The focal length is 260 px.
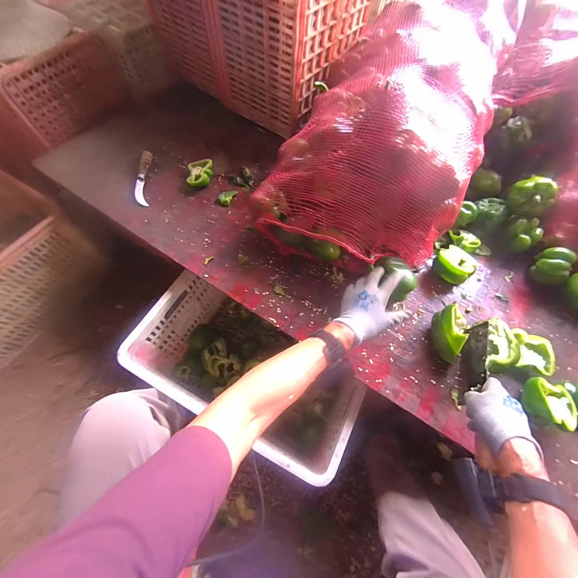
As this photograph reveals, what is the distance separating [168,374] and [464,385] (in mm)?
779

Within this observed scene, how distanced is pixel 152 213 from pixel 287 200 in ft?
1.258

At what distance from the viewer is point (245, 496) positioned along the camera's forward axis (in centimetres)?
71.5

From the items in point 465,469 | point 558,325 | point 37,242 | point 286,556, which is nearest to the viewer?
point 465,469

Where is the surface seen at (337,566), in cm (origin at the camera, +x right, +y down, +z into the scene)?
(12.4, 70.5, 66.2)

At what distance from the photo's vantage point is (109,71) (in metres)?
1.033

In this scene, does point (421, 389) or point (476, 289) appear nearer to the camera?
point (421, 389)

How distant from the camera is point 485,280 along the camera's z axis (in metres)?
0.628

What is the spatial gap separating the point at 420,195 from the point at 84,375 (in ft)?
3.769

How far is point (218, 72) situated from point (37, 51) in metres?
0.560

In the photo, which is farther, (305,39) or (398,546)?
(305,39)

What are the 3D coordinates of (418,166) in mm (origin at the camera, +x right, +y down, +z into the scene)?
(225, -213, 454)

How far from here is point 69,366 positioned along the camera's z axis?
0.923 metres

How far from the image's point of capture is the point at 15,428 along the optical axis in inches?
33.46

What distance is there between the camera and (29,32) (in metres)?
0.789

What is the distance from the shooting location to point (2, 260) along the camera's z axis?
0.831 metres

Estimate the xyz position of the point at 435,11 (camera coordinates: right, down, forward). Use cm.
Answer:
(30.4, -57.7, 54.2)

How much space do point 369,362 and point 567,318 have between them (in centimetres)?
48.9

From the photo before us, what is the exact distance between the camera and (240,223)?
675 millimetres

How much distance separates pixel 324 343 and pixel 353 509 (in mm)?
624

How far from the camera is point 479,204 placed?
2.209 feet

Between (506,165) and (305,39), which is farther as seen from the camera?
(506,165)

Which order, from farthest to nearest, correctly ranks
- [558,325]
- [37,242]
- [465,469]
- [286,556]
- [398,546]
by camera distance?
[37,242], [286,556], [558,325], [398,546], [465,469]
